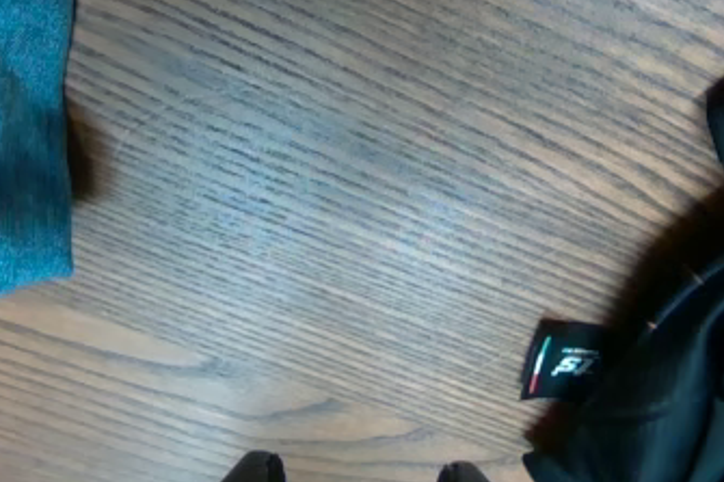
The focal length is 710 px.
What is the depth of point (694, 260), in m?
0.177
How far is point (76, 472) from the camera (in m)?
0.254
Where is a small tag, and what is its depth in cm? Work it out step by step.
Position in the image: (560, 362)
Endpoints: (526, 358), (601, 358)
Size in the image = 601 - 526 = 75 px
Physical size ≈ 2.1 cm
Depth = focal length * physical size / size in the image = 710 * 2.1 / 75 = 19.9 cm
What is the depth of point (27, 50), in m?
0.146
